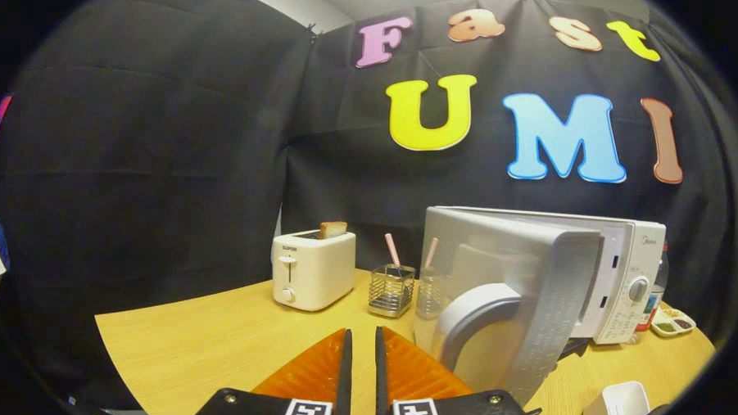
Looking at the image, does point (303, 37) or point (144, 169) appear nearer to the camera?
point (144, 169)

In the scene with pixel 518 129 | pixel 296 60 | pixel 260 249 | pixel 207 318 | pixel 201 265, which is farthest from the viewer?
pixel 296 60

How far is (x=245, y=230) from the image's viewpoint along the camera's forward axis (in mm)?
947

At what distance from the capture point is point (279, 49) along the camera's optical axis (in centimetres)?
100.9

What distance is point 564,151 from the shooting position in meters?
0.584

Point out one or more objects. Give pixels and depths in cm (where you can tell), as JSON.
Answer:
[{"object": "glass", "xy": [428, 293]}, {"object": "white toaster", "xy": [312, 268], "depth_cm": 51.0}, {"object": "white container", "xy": [615, 410]}, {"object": "wooden table", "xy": [206, 346], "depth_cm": 32.4}, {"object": "small dish", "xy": [672, 323]}, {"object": "wire holder", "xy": [391, 289]}]

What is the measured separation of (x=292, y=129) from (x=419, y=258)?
82.4cm

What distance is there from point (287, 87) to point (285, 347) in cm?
116.0

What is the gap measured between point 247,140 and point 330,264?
0.703 meters

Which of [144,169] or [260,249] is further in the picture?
[260,249]

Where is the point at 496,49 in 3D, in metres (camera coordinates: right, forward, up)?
(0.442, 0.704, 0.647)

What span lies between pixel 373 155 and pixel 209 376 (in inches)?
33.16

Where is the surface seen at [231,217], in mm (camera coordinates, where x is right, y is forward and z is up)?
(-507, 899, -34)

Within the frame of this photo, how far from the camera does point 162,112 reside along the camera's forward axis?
0.646m

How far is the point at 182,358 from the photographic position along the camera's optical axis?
26.8 cm

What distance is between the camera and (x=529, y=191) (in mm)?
642

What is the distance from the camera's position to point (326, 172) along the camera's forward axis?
100.8cm

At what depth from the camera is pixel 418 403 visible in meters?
0.062
